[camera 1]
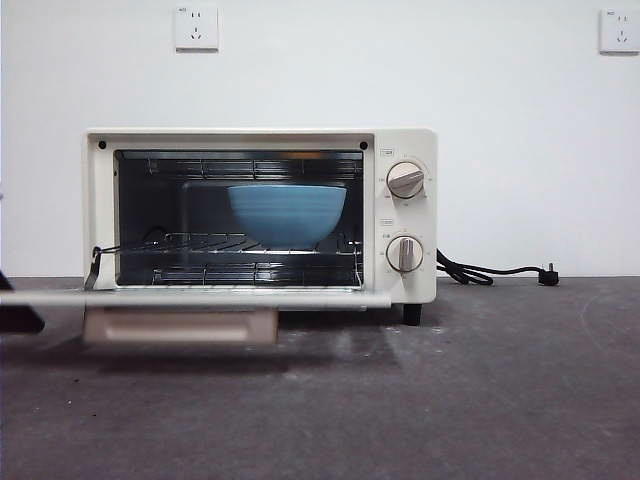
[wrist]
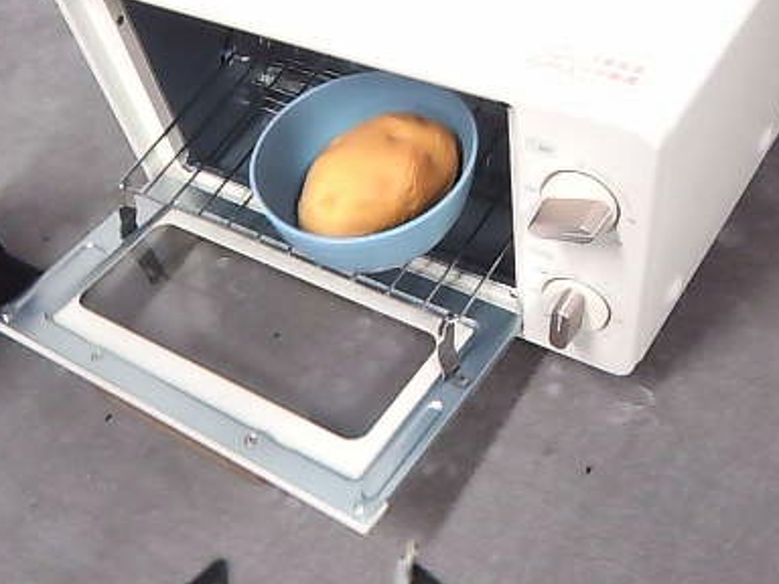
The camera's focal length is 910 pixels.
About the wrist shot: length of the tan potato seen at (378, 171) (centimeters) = 9.2
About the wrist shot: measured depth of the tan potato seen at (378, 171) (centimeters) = 46.3
